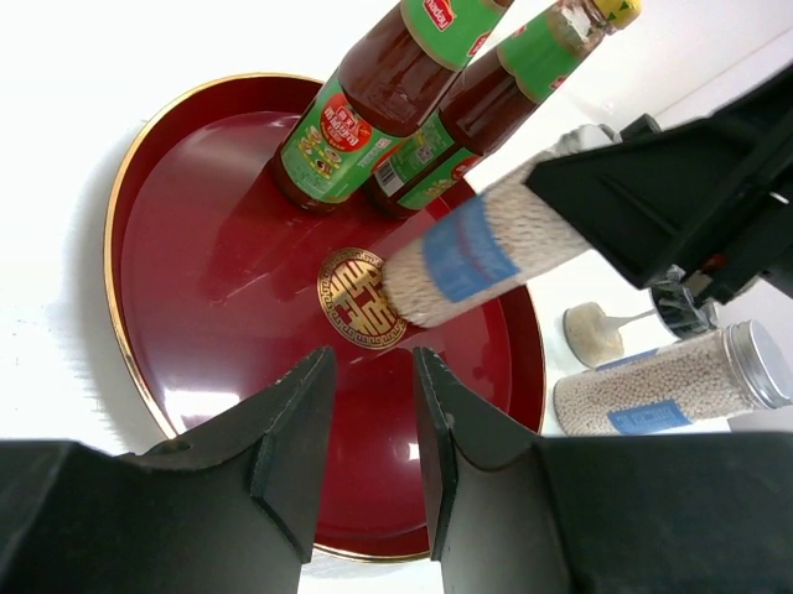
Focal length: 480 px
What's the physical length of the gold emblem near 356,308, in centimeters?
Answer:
Approx. 6.8 cm.
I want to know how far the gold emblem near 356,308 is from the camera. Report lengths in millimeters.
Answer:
Approx. 302 mm.
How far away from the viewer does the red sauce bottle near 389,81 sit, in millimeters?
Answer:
Approx. 229 mm.
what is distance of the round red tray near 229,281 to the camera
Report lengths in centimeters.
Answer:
Approx. 25.6 cm.
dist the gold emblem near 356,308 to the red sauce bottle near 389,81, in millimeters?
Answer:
Approx. 133 mm.
